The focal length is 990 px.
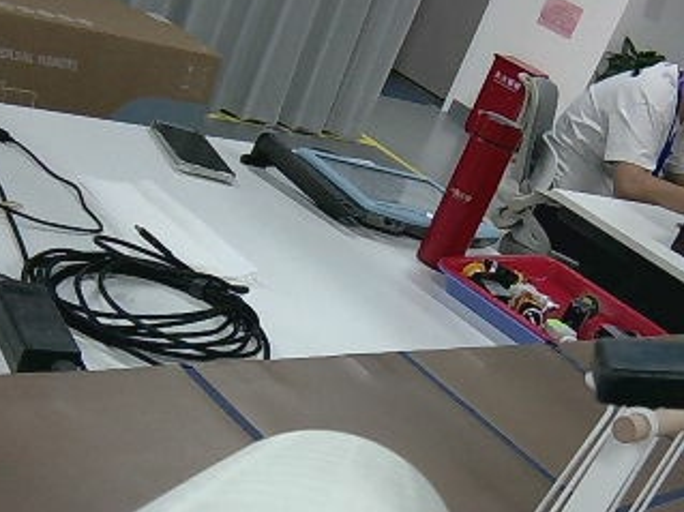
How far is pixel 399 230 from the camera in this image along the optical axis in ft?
4.74

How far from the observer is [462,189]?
1351 millimetres

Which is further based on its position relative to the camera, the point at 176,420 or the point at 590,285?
the point at 590,285

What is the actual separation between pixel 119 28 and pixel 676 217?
172.4cm

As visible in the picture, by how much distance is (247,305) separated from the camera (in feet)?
3.27

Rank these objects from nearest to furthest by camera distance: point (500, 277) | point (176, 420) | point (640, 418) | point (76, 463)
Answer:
point (640, 418)
point (76, 463)
point (176, 420)
point (500, 277)

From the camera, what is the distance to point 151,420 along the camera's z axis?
0.64 metres

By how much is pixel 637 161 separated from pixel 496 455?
200.8cm

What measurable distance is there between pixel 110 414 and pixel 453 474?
254 mm

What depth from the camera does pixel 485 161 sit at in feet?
4.38

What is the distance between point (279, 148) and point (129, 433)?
0.90m

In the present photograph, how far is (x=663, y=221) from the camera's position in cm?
240.4

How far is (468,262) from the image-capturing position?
4.439 ft

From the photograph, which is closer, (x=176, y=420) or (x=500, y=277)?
(x=176, y=420)

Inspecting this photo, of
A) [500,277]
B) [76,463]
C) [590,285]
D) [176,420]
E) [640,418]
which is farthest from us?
[590,285]

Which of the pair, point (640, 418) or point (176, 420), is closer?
point (640, 418)

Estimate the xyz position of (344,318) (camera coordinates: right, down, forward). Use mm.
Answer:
(3, 69, 1107)

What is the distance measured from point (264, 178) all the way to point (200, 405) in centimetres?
80.9

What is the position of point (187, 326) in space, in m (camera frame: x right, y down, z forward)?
(-0.142, 0.066, 0.932)

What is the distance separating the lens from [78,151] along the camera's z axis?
1.26 m

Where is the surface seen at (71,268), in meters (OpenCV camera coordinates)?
(-0.247, 0.013, 0.937)

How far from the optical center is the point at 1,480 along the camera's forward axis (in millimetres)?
532

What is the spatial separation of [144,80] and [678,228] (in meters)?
1.69
